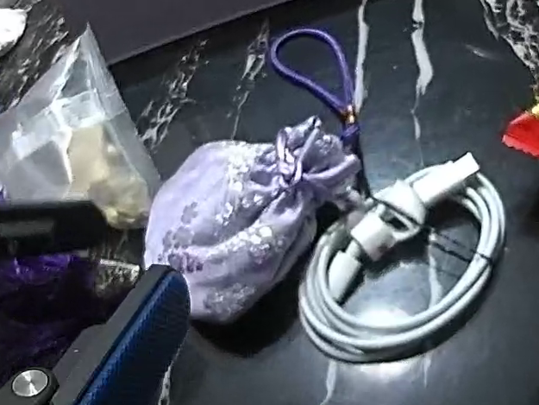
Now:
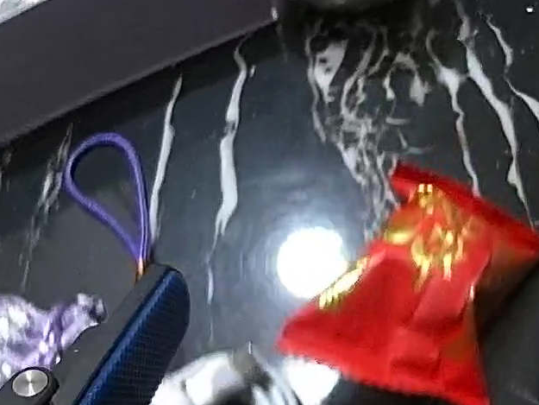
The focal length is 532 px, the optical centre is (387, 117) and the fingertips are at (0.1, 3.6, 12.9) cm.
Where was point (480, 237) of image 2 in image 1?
out of view
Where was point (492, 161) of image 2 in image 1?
out of view
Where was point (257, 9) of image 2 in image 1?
out of view
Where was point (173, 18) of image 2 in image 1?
out of view
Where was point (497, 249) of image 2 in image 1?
out of view
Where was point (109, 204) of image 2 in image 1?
[314, 75]
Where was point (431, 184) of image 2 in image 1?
out of view
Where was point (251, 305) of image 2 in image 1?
[454, 138]
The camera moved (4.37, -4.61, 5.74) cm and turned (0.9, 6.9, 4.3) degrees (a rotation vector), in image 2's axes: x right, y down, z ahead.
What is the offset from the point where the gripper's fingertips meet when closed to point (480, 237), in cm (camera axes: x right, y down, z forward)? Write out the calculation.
In image 1: out of view, so can't triangulate
Depth by eye ≈ 13.5 cm
Right of the camera = (x - centre x) · depth / focal length = (480 - 387) · 13.5 / 532 = 2.4 cm
Down from the camera = (y - centre y) · depth / focal length = (237 - 117) · 13.5 / 532 = 3.0 cm
Offset = (right, down, depth) - fingertips = (2.4, 3.0, 13.5) - (0.1, 3.6, 12.9) = (2.3, -0.6, 0.6) cm
Between the fingers? maybe
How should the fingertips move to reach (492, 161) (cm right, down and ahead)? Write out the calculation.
In image 1: out of view, so can't triangulate
Depth by eye ≈ 18.9 cm
Right of the camera = (x - centre x) · depth / focal length = (492 - 387) · 18.9 / 532 = 3.7 cm
Down from the camera = (y - centre y) · depth / focal length = (161 - 117) · 18.9 / 532 = 1.6 cm
Offset = (right, down, depth) - fingertips = (3.7, 1.6, 18.9) - (0.1, 3.6, 12.9) = (3.6, -2.0, 6.0) cm
Between the fingers? no
